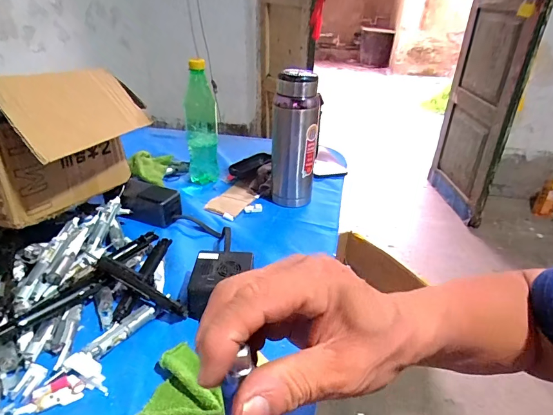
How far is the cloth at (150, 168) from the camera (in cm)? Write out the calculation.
Edge pixels: (128, 159), (166, 172)
Actual size: about 8.4 cm
Size in the image = sqrt((166 - 128)^2 + (172 - 159)^2) = 40 px
Focal length: about 370 px
Depth = focal length * actual size / size in the image = 370 * 8.4 / 40 = 77.7 cm
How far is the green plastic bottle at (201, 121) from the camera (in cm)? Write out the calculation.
Edge pixels: (196, 58), (206, 184)
Actual size: about 24.9 cm
Size in the image = sqrt((206 - 196)^2 + (184 - 58)^2) = 126 px
Depth = focal length * actual size / size in the image = 370 * 24.9 / 126 = 73.1 cm
